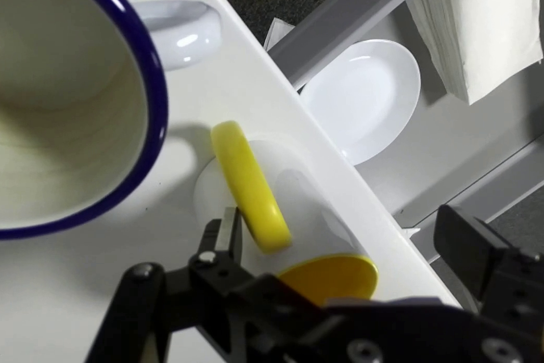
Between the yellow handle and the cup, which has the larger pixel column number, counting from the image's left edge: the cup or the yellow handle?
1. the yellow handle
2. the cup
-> 1
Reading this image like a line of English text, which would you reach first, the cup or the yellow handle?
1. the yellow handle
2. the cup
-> 2
